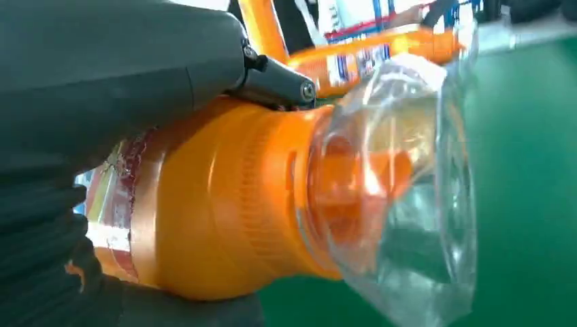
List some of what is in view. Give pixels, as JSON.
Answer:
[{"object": "clear cap", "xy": [401, 184]}]

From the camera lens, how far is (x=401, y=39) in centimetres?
44.2
